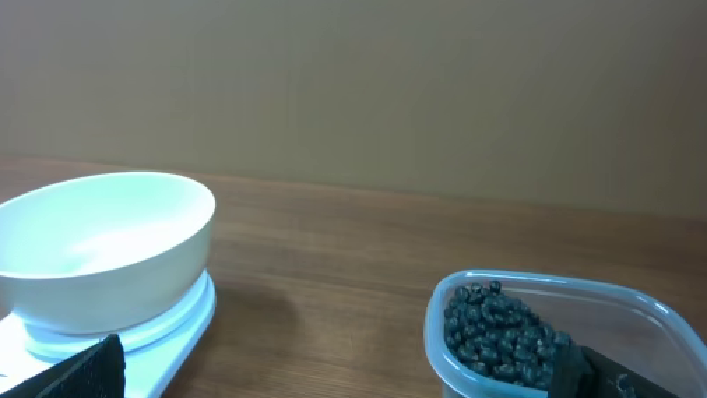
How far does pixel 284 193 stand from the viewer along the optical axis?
2.041 ft

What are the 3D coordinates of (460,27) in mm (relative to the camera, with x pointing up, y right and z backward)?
(205, 127, -542)

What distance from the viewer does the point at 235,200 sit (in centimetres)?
59.5

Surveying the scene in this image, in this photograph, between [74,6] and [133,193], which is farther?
[74,6]

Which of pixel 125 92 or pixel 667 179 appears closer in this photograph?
pixel 667 179

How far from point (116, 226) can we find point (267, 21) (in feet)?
1.075

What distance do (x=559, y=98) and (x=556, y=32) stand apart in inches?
3.02

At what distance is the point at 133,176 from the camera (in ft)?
1.322

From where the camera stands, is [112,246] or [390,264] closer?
[112,246]

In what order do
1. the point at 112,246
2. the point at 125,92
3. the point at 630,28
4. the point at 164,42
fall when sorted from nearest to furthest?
the point at 112,246 → the point at 630,28 → the point at 164,42 → the point at 125,92

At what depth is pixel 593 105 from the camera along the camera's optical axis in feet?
1.804

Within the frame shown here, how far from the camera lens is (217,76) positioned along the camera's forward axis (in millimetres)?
624

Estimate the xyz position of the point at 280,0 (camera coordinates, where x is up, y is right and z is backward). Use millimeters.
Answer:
(250, -93, -568)

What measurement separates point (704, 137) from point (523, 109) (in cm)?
21.1

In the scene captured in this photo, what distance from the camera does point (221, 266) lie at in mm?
457

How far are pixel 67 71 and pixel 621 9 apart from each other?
2.431 feet

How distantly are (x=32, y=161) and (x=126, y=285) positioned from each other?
1.915ft

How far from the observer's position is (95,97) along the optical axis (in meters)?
0.671

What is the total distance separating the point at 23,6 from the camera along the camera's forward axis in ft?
2.082

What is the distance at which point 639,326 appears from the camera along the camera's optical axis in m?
0.307

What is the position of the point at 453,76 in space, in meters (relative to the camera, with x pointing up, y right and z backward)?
(0.153, 0.124, -0.566)

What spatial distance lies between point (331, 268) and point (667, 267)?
1.154 feet

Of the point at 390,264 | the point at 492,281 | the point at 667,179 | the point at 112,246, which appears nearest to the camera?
the point at 492,281
